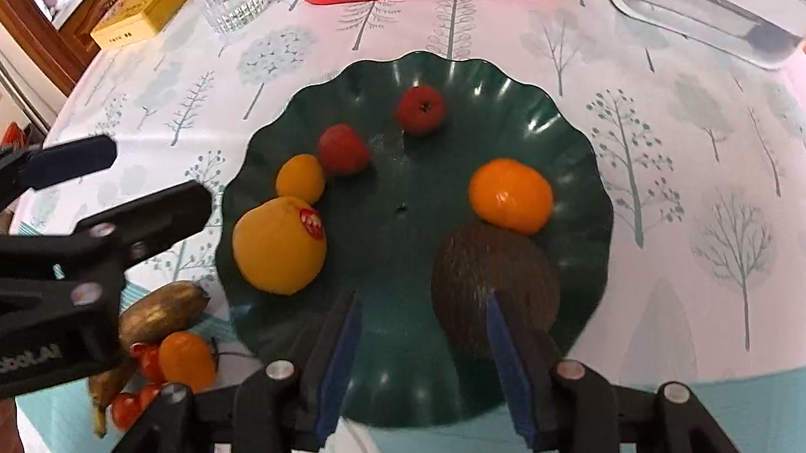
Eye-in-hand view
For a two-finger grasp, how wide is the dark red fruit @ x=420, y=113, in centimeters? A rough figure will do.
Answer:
3
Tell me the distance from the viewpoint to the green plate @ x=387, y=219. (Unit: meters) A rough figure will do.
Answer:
0.22
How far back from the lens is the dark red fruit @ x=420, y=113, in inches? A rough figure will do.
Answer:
9
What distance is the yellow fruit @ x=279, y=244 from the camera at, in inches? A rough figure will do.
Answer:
7
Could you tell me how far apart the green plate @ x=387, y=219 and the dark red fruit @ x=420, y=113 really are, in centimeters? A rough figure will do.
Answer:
7
